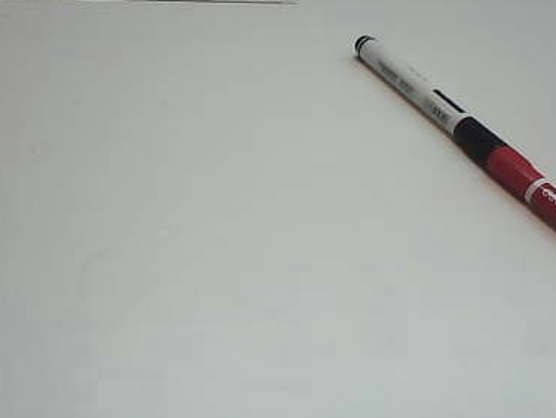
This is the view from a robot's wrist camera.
Operator: Point x=141, y=299 — depth?
(1) 20 cm
(2) 29 cm
Robot: 2
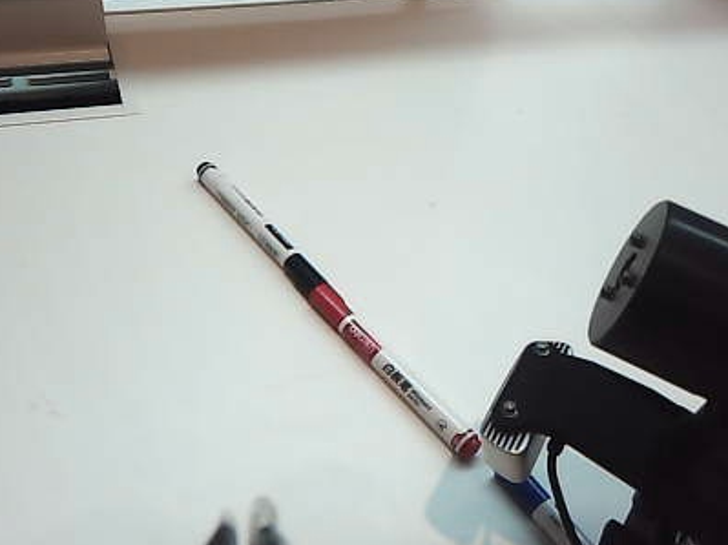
Operator: Point x=300, y=39 — depth?
(1) 77 cm
(2) 52 cm
(3) 36 cm
(4) 24 cm
Robot: 1
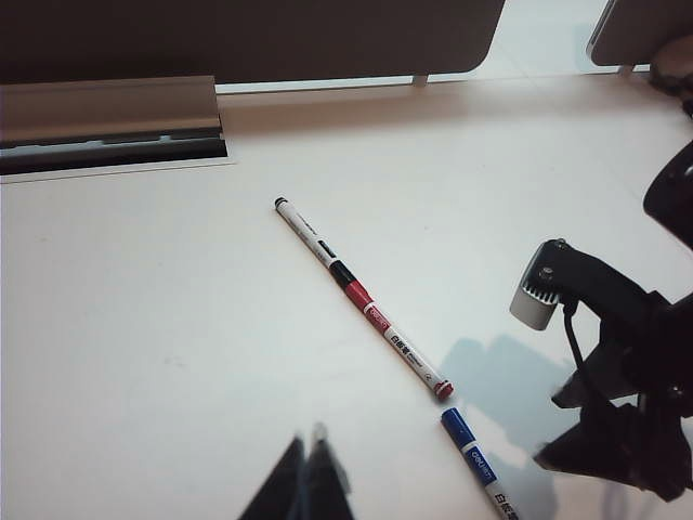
Operator: Point x=167, y=371 — depth?
(1) 29 cm
(2) 43 cm
Robot: 2
